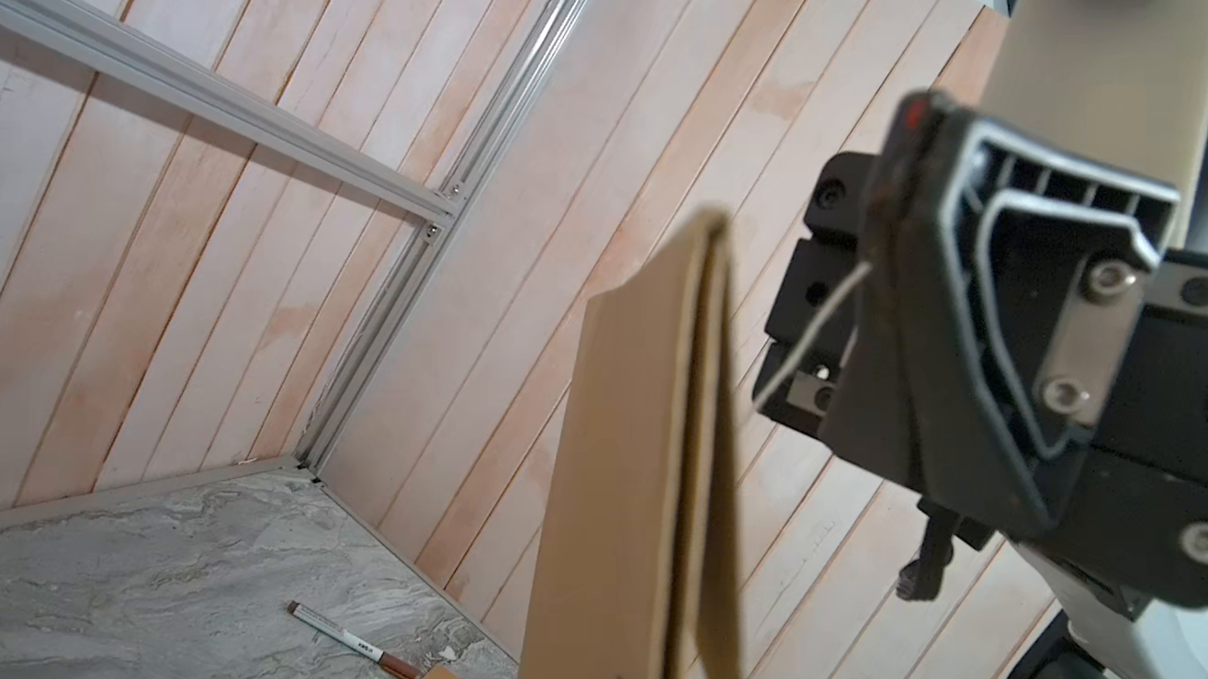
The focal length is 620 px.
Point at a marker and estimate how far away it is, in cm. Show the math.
Position in the image: (306, 615)
Endpoints: (288, 603), (417, 678)
Size in the image = √((417 - 288)² + (678 - 603)²) = 149 px
Real size ≈ 14.1 cm
Depth = focal length × real size / size in the image = 620 × 14.1 / 149 = 58.7 cm
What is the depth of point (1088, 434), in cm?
11.1
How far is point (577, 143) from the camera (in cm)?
82.0
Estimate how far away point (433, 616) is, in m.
0.710
